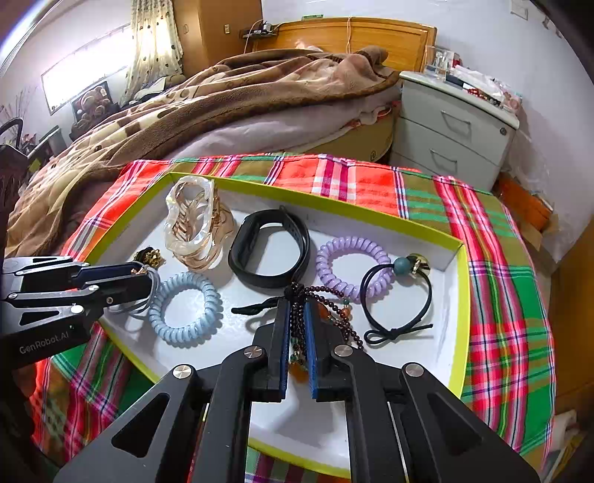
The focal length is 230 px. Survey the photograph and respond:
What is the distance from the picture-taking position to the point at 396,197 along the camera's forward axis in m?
0.203

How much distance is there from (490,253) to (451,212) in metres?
0.058

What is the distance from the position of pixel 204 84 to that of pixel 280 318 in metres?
1.041

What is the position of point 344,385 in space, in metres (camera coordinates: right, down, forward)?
(0.016, 0.046, 0.066)

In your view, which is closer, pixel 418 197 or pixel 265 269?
pixel 265 269

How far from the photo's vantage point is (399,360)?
115 millimetres

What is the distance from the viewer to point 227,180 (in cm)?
18.3

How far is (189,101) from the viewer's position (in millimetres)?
638

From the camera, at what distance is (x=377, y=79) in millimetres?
550

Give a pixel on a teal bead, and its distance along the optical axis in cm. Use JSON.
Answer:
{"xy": [402, 266], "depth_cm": 14.0}

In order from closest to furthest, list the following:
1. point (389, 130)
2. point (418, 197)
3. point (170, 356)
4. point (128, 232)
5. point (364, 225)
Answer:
1. point (170, 356)
2. point (364, 225)
3. point (128, 232)
4. point (418, 197)
5. point (389, 130)

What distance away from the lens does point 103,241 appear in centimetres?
15.4

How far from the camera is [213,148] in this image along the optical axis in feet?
1.346

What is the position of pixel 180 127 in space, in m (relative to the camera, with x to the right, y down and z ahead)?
(-0.245, -0.260, 0.393)

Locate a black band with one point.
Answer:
(267, 245)

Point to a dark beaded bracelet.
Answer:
(349, 327)

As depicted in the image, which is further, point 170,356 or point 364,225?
point 364,225

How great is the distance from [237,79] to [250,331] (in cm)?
98.1

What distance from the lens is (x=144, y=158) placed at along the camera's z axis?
36.9cm

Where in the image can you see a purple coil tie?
(353, 260)

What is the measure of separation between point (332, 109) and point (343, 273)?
49.8 cm
